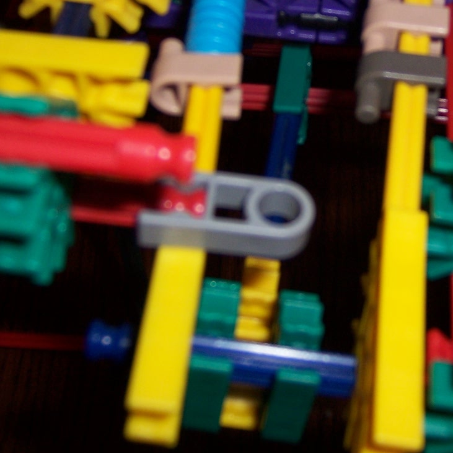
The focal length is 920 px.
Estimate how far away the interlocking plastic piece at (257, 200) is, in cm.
13.1
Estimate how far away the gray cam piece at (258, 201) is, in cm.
13.1
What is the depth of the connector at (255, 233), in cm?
13.1
